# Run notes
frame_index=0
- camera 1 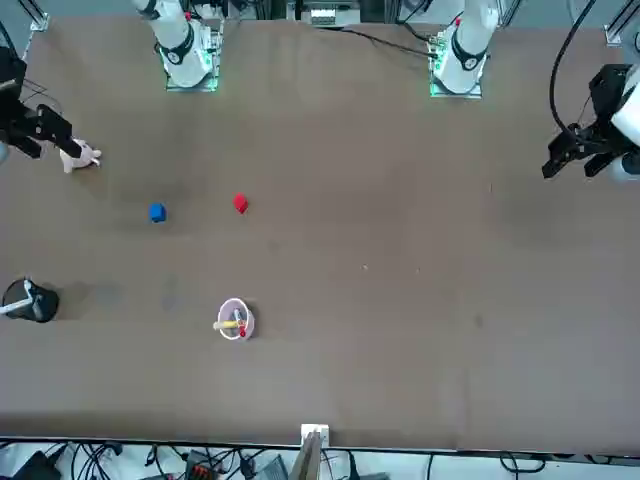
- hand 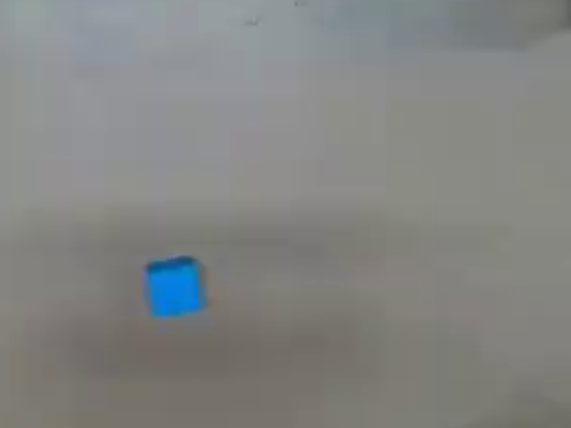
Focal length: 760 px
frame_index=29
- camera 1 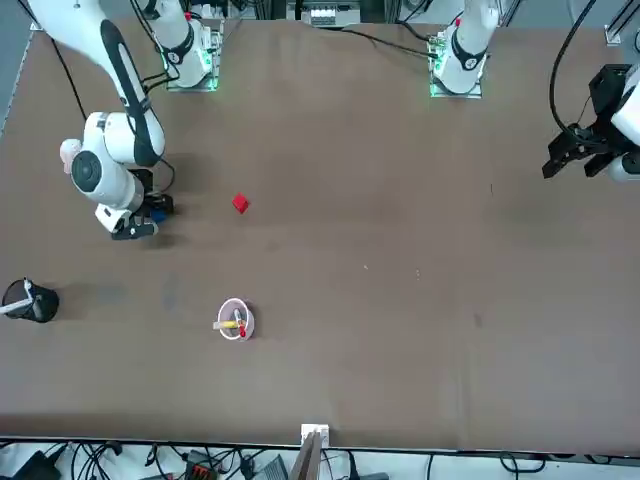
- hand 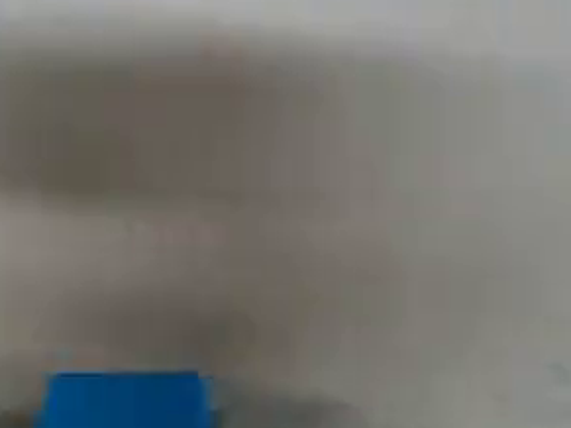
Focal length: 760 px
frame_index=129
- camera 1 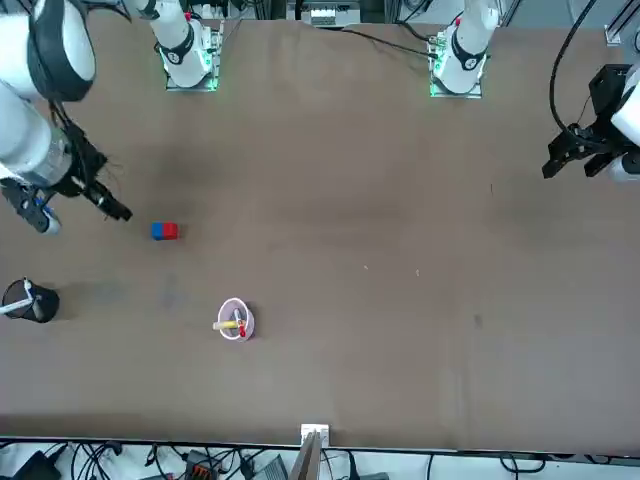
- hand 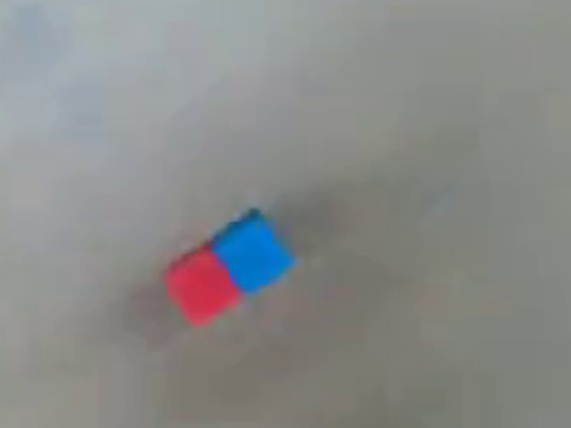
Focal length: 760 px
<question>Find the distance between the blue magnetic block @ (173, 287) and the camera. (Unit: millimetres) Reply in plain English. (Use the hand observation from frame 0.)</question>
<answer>As far as I can tell, the blue magnetic block @ (173, 287) is 559 mm from the camera.</answer>
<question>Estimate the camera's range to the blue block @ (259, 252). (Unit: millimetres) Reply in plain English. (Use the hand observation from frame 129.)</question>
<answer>In camera coordinates, the blue block @ (259, 252) has a depth of 452 mm.</answer>
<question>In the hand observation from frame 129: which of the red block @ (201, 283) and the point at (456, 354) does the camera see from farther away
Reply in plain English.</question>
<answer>Looking at the red block @ (201, 283) and the point at (456, 354), the one further back is the point at (456, 354).</answer>
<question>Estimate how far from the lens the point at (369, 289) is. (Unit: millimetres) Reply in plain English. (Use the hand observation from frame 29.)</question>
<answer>Measured from the camera, the point at (369, 289) is 170 mm away.</answer>
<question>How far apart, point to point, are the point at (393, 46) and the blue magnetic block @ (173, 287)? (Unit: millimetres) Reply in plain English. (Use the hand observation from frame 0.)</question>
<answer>The blue magnetic block @ (173, 287) lies at a distance from the point at (393, 46) of about 243 mm.</answer>
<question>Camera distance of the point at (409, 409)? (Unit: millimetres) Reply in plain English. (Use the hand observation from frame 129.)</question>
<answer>The estimated depth of the point at (409, 409) from the camera is 519 mm.</answer>
